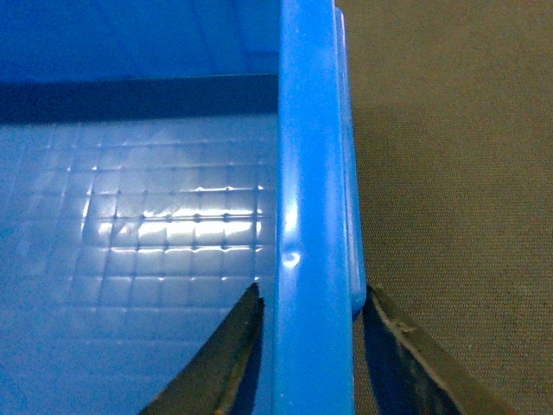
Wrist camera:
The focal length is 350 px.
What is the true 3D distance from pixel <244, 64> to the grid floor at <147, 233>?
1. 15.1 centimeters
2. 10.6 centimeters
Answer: 1.
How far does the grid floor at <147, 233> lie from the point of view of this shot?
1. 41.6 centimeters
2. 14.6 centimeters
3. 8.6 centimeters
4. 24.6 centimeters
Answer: 4.
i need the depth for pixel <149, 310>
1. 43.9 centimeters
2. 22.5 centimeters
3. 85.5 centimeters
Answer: 2.
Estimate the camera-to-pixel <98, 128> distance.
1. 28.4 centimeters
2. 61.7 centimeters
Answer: 1.
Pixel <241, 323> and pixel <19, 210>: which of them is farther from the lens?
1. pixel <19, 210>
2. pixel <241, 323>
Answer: 1.
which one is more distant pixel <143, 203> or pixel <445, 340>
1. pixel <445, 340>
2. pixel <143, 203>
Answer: 2.
